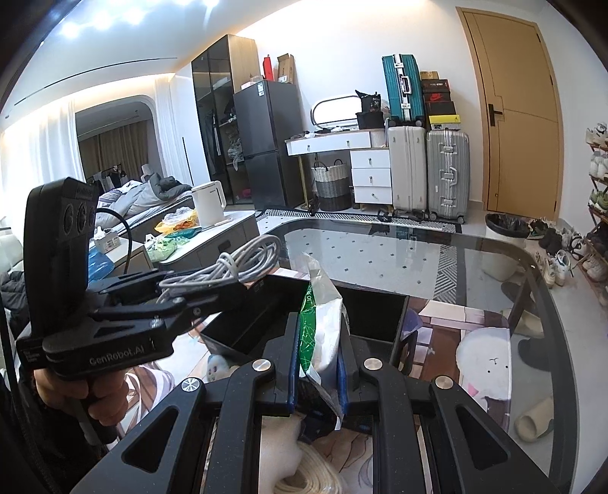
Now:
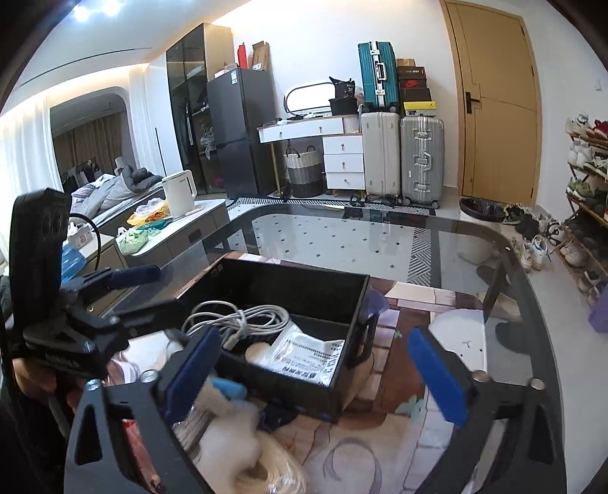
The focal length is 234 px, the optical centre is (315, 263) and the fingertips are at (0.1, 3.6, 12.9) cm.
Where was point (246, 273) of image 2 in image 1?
[287, 289]
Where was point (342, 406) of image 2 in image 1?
[379, 418]
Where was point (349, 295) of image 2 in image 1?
[390, 314]
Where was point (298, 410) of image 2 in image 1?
[336, 423]
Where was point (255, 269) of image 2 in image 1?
[298, 286]
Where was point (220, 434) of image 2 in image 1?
[266, 444]
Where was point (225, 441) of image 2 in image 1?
[269, 450]
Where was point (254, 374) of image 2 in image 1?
[301, 387]
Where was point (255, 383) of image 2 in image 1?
[300, 396]
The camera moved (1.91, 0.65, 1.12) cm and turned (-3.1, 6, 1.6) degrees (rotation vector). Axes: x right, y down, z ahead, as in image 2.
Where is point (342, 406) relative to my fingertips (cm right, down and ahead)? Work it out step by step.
Same point in image 1: (379, 418)
Lens distortion: too large to triangulate
Depth ≈ 16.8 cm
Right of the camera ≈ 2.3 cm
Down from the camera ≈ 11.9 cm
From the fingertips = (right, down, depth) - fingertips = (2.3, 11.9, 16.8) - (0.1, 3.6, 12.9) = (2.2, 8.3, 3.9) cm
Between the fingers? no
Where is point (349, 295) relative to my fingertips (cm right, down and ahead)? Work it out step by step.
Same point in image 1: (390, 314)
Lens distortion: too large to triangulate
Depth ≈ 22.9 cm
Right of the camera = (x - centre x) × depth / focal length = (349 - 315) × 22.9 / 234 = 3.3 cm
Down from the camera = (y - centre y) × depth / focal length = (295 - 263) × 22.9 / 234 = 3.1 cm
From the fingertips = (right, down, depth) - fingertips = (3.3, 3.1, 22.9) - (0.1, 3.6, 12.9) = (3.2, -0.5, 10.0) cm
Between the fingers? no
